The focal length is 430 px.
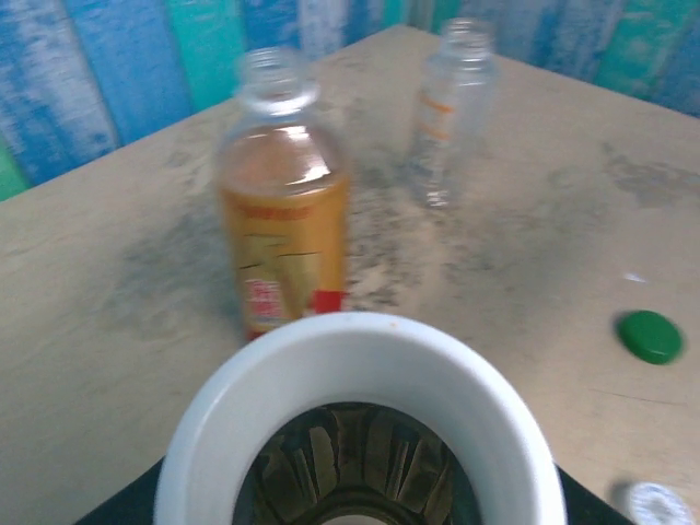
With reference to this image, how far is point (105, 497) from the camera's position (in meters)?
0.22

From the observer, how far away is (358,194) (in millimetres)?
405

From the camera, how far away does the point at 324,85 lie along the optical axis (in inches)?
21.77

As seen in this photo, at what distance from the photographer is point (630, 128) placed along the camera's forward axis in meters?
0.51

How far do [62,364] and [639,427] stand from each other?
0.37 meters

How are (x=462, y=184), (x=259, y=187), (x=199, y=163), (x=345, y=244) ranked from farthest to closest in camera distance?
(x=199, y=163), (x=462, y=184), (x=345, y=244), (x=259, y=187)

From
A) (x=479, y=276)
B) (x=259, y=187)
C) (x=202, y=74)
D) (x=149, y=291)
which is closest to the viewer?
(x=259, y=187)

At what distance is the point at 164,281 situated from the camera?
0.32 metres

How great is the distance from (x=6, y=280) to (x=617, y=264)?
1.594 feet

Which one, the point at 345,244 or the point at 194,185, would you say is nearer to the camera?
the point at 345,244

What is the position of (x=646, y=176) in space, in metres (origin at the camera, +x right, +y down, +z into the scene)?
(0.309, -0.091, 0.443)

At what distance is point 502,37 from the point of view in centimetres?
69.2

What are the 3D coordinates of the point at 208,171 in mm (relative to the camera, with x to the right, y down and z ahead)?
(-142, -91, 420)

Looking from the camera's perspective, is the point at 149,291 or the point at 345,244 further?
the point at 149,291

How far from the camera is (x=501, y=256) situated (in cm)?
35.6

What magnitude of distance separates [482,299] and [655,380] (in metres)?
0.12

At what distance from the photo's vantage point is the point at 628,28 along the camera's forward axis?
57.9 cm

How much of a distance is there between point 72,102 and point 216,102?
0.544ft

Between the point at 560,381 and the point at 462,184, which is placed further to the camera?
the point at 462,184

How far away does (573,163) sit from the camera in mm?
454

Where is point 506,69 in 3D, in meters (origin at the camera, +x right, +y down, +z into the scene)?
(0.224, -0.280, 0.613)

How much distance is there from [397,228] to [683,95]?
1.660 feet

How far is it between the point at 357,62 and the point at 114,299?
1.532 feet
